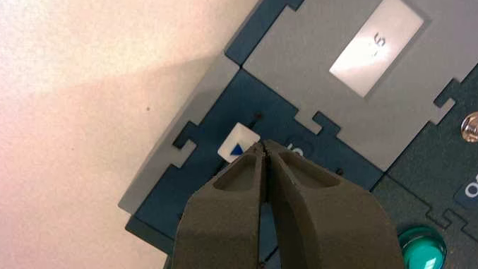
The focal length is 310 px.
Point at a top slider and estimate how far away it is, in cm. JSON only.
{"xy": [239, 142], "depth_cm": 15.3}
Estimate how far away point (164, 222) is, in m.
0.166
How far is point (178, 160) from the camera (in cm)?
16.0
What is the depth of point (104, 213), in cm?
25.9
